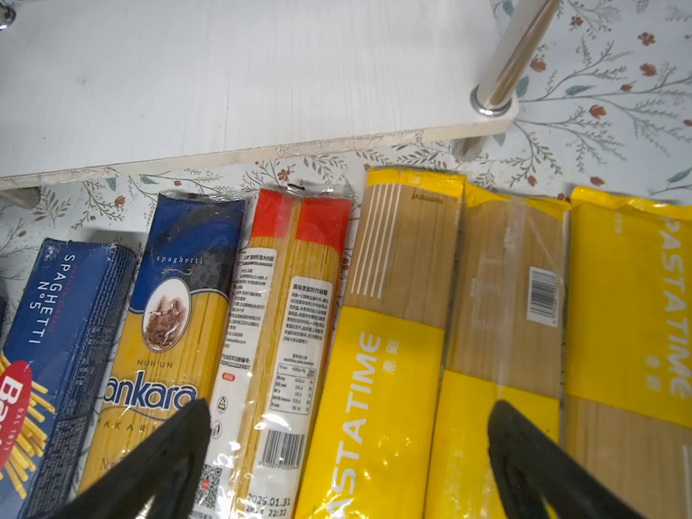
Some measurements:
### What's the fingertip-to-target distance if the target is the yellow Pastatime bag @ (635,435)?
22.2 cm

